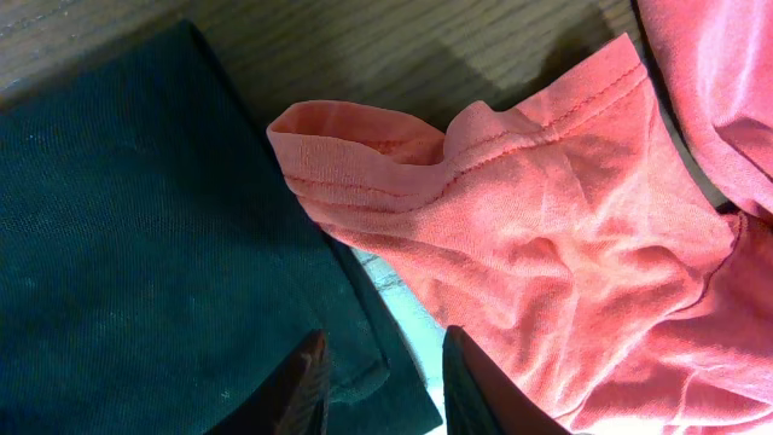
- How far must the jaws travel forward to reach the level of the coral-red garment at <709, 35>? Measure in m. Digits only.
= 0.089
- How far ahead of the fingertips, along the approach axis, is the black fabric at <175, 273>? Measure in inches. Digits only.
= 1.3
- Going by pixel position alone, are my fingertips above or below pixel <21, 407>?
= above
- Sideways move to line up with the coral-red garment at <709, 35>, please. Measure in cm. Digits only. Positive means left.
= -12.2
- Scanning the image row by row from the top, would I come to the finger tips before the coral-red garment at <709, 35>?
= no
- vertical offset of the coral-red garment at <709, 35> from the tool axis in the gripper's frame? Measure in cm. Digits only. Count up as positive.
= 7.2
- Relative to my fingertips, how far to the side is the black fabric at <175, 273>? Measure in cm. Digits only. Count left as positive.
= 6.7
